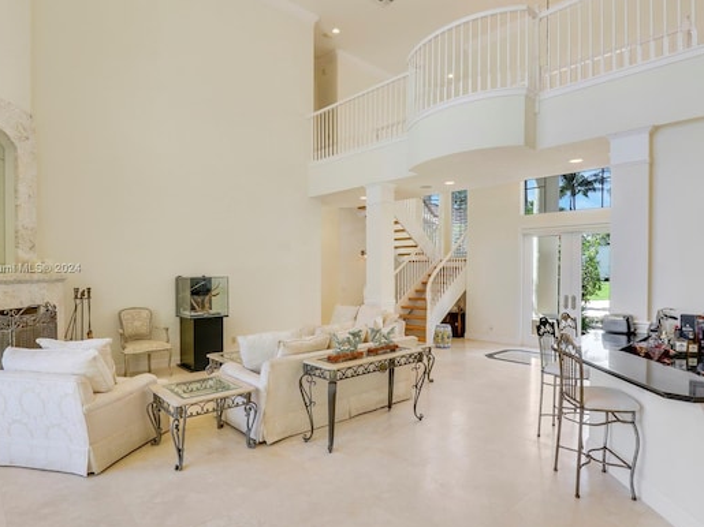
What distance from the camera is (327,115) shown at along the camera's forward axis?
874 cm

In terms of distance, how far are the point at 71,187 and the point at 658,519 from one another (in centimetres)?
684

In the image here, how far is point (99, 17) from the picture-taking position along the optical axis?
19.2ft

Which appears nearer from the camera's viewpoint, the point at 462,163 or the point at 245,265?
the point at 462,163

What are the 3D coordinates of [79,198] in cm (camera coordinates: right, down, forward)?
(-362, -86, 568)

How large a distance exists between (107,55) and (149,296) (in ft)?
11.2

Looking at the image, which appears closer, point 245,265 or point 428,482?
point 428,482

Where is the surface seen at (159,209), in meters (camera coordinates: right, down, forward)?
(-2.91, -0.81, 6.46)

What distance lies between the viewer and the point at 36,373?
10.7ft

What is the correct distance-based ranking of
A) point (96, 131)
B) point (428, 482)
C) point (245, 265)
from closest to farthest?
point (428, 482)
point (96, 131)
point (245, 265)

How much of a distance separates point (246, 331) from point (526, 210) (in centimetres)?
601

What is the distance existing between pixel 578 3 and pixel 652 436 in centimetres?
460

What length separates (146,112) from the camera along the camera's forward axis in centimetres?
635

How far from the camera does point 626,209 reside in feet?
14.9

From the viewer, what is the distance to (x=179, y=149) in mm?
6703

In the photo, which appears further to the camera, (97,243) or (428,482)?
(97,243)

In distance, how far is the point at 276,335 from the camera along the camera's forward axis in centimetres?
429

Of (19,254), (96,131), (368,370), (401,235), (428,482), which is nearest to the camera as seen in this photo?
(428,482)

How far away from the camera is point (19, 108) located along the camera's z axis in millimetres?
5021

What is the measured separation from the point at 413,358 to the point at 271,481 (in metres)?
1.95

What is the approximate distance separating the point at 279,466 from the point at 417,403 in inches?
81.8

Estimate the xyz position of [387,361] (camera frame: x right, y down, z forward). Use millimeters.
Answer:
(354, 982, 4328)

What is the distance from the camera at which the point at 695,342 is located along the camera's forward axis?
3869 millimetres
